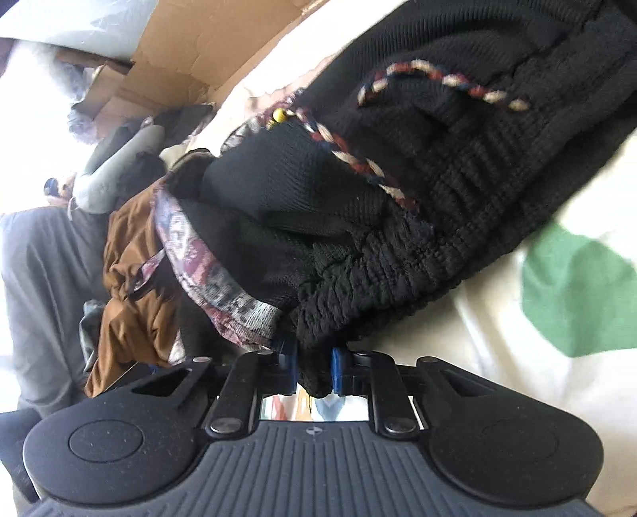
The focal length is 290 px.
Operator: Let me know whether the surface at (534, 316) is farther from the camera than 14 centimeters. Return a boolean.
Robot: False
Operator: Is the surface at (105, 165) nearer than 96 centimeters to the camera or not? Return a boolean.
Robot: True
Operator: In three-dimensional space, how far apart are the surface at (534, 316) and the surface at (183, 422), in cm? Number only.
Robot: 12.0
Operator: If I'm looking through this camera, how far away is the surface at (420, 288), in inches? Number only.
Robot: 4.0
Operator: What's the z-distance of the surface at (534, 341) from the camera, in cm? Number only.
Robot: 8.8
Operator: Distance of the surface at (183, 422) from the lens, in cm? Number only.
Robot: 5.4
